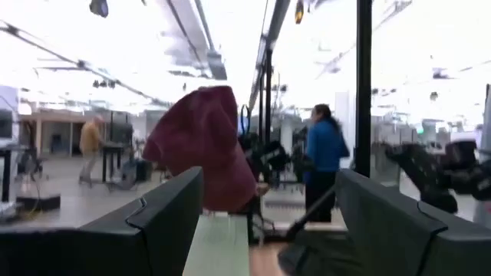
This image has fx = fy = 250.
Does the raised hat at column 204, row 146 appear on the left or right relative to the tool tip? left
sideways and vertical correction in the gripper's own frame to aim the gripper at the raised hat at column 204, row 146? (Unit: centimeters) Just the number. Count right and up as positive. -8.1, -9.3
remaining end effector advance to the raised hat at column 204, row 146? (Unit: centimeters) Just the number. 28.4
